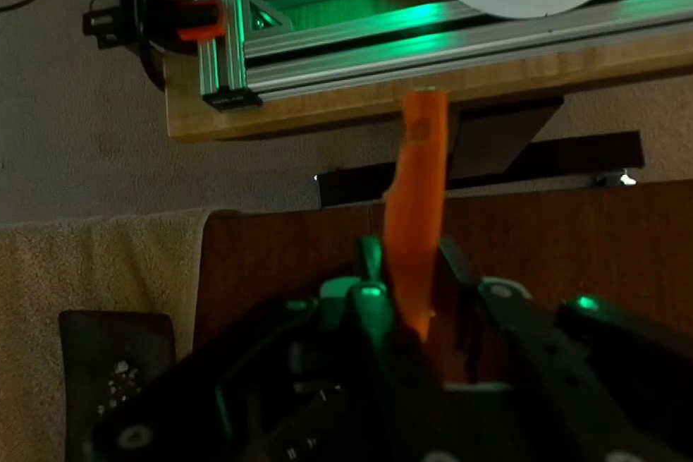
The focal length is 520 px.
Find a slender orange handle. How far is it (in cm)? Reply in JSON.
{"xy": [413, 214], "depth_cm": 15.3}
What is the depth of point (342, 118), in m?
0.435
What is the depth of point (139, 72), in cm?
140.0
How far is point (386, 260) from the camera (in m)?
0.157
